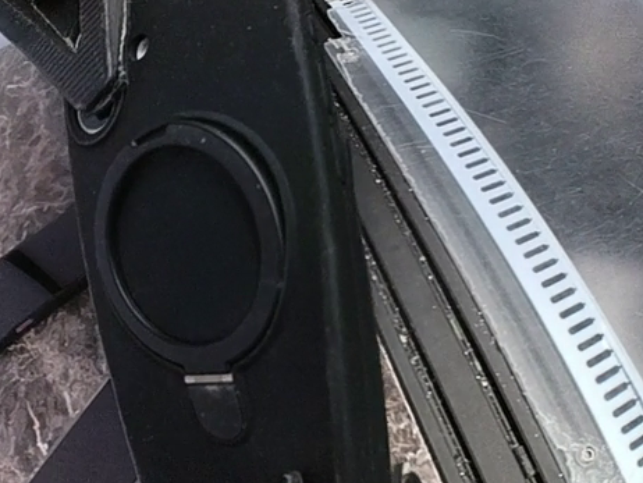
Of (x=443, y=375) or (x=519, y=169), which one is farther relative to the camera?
(x=519, y=169)

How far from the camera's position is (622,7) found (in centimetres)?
38.9

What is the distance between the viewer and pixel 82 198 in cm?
11.4

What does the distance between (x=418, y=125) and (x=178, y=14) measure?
0.27 meters

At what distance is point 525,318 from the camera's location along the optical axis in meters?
0.26

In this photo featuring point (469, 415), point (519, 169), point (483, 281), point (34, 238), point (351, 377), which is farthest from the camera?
point (34, 238)

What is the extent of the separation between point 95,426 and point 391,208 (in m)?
0.23

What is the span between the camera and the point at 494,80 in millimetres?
354

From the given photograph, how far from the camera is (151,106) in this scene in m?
0.10

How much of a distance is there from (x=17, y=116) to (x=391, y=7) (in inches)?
16.63

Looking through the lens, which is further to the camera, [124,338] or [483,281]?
[483,281]

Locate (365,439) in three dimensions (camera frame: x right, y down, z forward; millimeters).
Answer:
(8, 37, 85)

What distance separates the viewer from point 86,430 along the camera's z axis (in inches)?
9.76

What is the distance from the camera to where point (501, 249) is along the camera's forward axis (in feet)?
0.92

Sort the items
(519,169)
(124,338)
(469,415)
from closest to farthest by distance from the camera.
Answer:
(124,338) → (469,415) → (519,169)

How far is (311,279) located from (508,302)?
20.7 cm

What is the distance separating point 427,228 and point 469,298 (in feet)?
0.17

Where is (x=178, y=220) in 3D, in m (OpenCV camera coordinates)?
(-0.031, -0.005, 0.101)

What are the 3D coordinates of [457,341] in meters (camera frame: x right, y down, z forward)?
(0.076, 0.056, 0.258)

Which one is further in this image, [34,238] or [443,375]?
[34,238]

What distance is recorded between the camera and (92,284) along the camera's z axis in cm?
11.4

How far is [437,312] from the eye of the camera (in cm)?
26.8

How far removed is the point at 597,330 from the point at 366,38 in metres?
0.31
